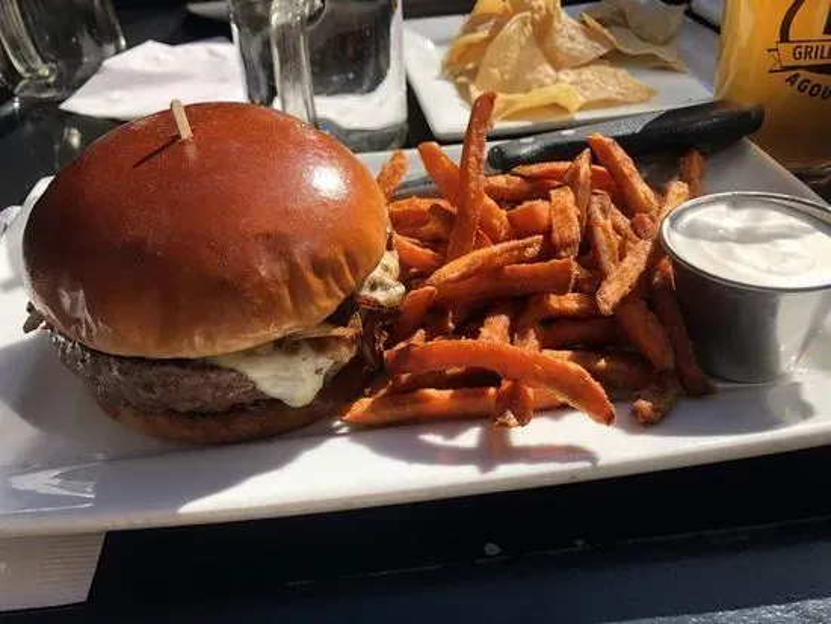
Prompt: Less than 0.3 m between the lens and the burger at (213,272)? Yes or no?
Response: no

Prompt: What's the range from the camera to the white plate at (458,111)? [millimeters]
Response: 610 mm

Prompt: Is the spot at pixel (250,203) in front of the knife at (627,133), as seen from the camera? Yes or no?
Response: yes

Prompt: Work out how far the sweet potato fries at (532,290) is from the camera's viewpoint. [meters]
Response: 0.446 m

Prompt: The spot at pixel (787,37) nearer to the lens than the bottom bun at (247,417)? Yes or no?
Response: no

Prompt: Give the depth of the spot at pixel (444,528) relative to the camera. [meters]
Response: 0.407 m

